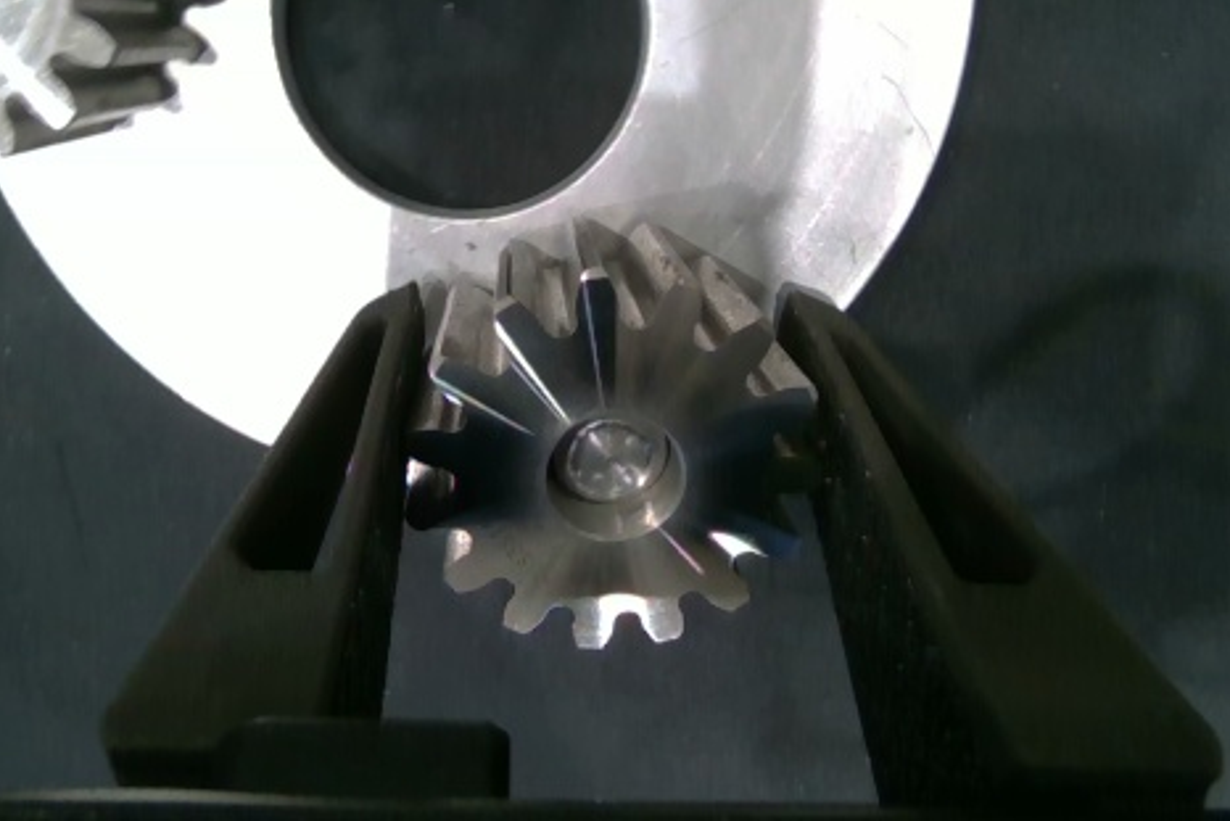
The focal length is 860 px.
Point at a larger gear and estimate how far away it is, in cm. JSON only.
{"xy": [618, 410], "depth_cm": 9.8}
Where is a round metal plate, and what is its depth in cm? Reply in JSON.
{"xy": [220, 249], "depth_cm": 12.8}
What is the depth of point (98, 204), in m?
0.126
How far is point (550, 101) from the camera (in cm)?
12.4
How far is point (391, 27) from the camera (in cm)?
12.0
